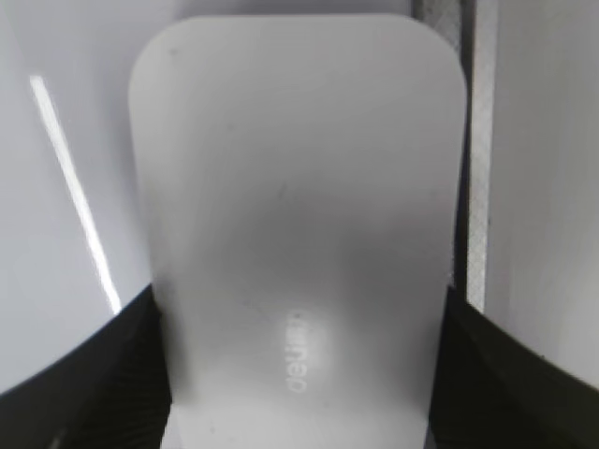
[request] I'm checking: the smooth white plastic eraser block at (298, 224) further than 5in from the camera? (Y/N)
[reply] N
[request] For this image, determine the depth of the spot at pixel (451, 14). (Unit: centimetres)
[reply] Approx. 9.6cm
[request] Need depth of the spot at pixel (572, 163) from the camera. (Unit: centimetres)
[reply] Approx. 11.8cm
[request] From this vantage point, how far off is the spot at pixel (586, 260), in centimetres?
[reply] Approx. 13.0cm
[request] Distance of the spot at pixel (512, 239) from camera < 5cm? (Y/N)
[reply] N
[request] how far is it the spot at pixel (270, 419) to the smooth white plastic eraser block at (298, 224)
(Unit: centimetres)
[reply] Approx. 5.1cm
